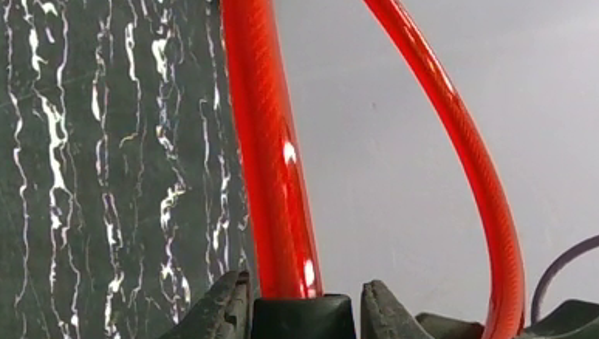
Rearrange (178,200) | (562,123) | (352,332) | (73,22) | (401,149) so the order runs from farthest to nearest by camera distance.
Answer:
(401,149) → (562,123) → (178,200) → (73,22) → (352,332)

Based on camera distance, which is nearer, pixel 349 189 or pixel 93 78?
pixel 93 78

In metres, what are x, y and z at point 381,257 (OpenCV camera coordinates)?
(0.102, 0.110, 0.823)

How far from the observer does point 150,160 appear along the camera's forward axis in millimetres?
593

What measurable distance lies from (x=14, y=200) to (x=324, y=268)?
0.483 metres

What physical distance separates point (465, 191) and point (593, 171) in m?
0.148

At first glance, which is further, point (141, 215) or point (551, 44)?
point (551, 44)

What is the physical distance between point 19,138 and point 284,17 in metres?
0.539

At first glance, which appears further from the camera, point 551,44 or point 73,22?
point 551,44

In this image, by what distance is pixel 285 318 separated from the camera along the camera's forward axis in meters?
0.124

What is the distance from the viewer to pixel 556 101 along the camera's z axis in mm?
790

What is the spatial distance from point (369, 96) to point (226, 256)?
28.6 cm

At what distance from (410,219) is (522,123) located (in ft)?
0.576

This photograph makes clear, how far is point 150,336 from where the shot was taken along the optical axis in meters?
0.550

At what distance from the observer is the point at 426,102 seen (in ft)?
2.748

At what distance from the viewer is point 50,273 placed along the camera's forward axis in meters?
0.442

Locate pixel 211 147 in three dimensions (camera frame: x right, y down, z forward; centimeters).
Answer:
(-9.4, -2.2, 72.3)

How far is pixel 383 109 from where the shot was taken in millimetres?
853

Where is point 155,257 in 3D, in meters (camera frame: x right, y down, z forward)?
(-0.123, 0.077, 0.576)

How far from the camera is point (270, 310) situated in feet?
0.413

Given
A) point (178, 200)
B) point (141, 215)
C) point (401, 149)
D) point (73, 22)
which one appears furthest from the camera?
point (401, 149)

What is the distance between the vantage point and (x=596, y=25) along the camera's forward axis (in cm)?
78.9

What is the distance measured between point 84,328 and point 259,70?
37.8 centimetres
